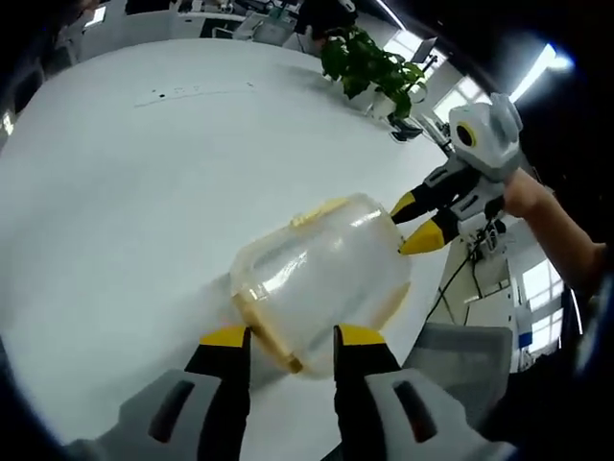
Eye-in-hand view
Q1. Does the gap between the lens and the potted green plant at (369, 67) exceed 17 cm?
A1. yes

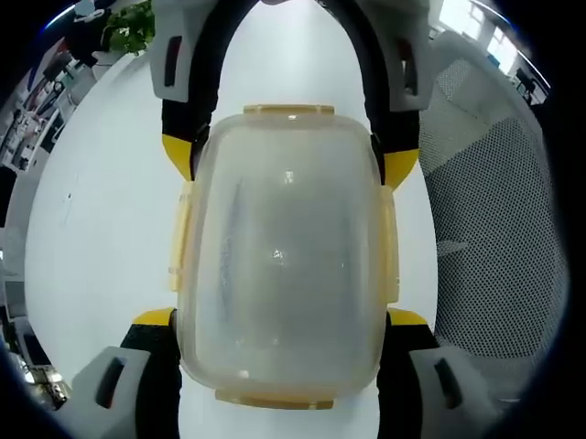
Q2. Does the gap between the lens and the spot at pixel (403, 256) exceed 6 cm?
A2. yes

